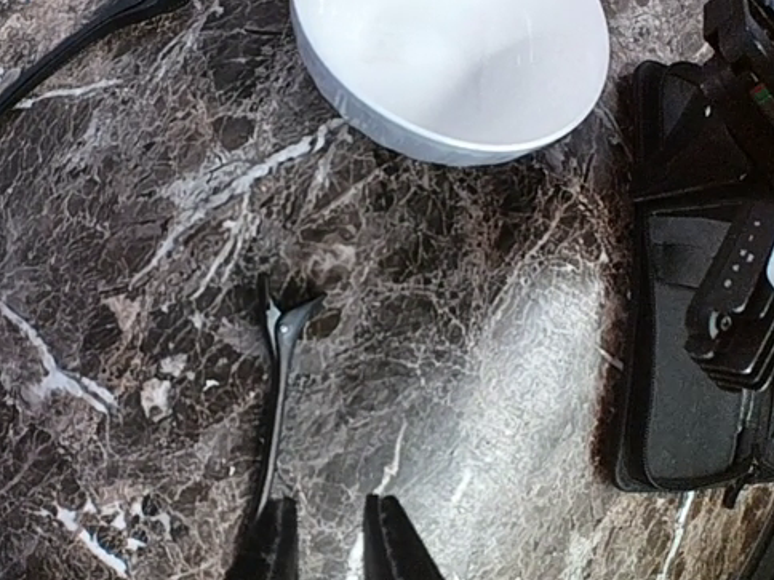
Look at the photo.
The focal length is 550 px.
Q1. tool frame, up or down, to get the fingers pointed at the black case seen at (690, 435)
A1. down

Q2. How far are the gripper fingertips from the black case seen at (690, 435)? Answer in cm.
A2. 22.4

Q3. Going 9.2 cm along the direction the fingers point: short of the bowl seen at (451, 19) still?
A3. Yes

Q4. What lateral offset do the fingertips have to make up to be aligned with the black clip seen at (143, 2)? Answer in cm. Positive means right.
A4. -8.0

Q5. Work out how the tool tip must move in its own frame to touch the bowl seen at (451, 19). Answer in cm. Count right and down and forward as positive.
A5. (5.4, -8.0, 17.6)

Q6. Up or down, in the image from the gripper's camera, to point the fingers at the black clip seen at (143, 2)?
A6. up

